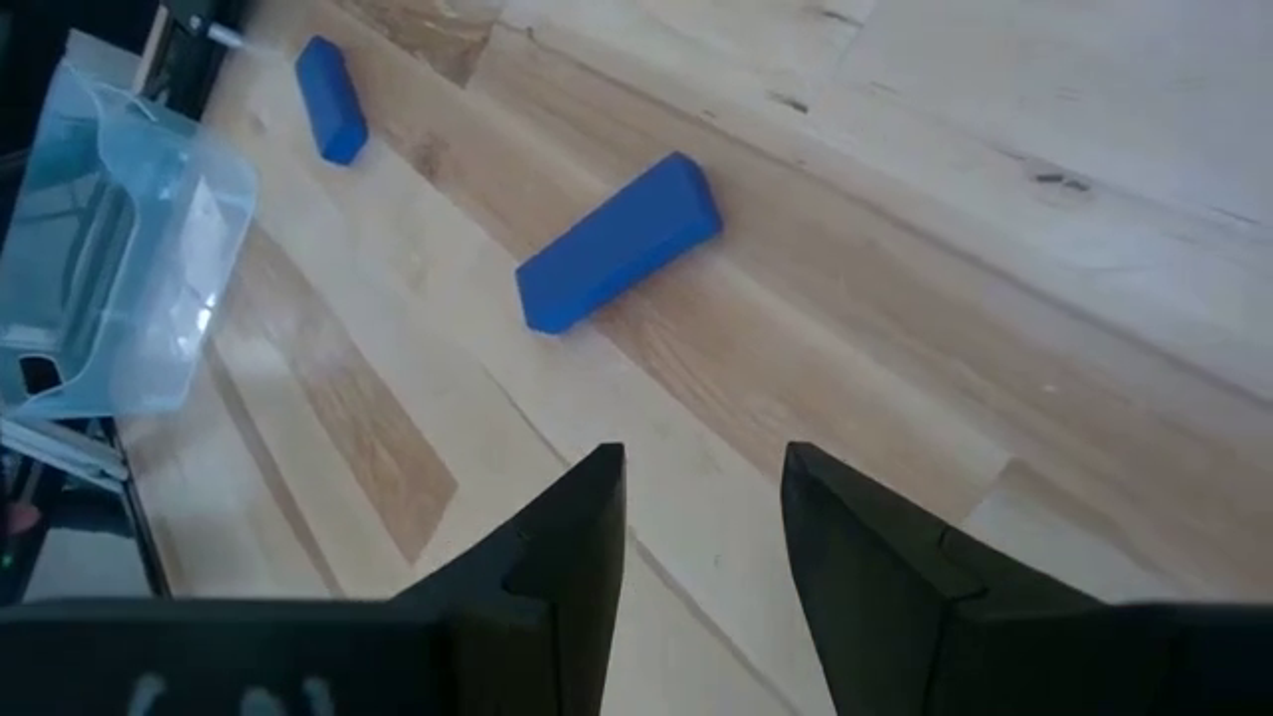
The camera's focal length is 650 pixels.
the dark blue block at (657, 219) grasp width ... 27 millimeters
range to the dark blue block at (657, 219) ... 200 millimeters
